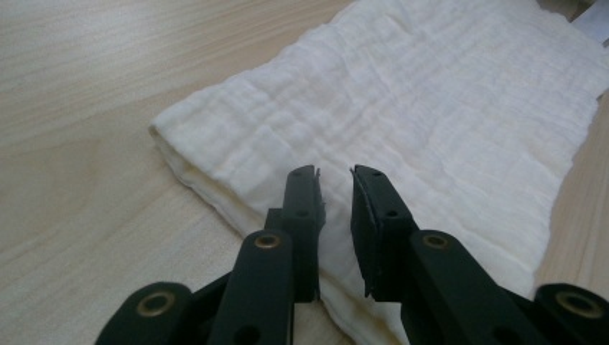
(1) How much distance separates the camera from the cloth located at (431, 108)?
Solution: 0.159 m
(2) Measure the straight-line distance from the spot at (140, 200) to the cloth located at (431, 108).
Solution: 0.140 m
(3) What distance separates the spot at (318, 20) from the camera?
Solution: 0.183 m
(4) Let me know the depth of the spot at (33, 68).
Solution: 0.124 m
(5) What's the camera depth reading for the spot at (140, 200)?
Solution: 0.106 m
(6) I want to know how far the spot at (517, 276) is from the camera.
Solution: 0.099 m
